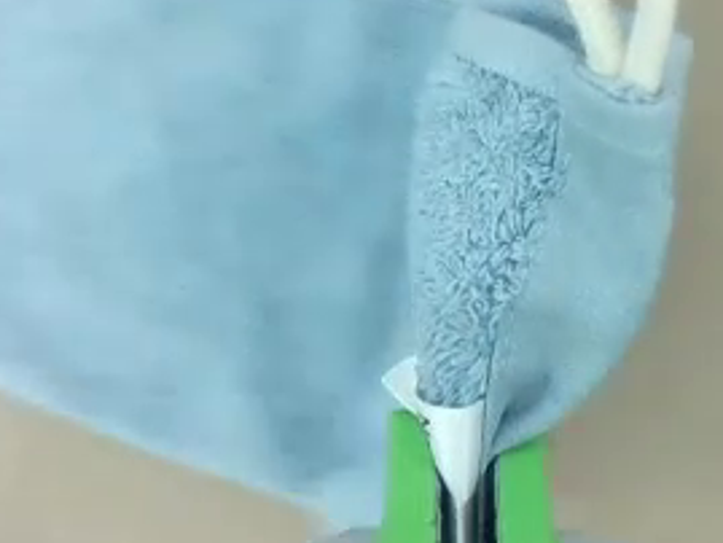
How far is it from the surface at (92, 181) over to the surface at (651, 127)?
7.4 inches
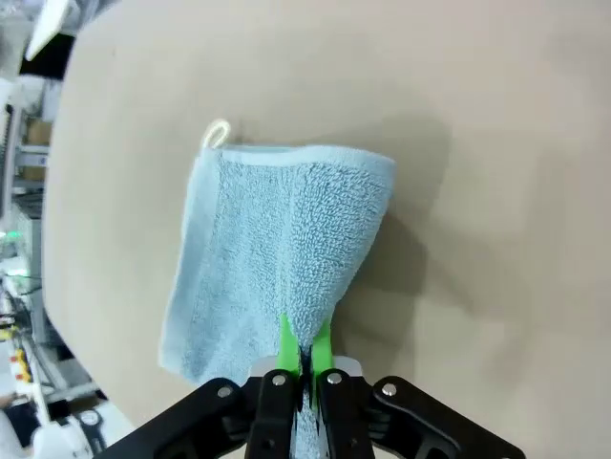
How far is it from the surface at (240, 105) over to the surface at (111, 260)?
10.2 inches
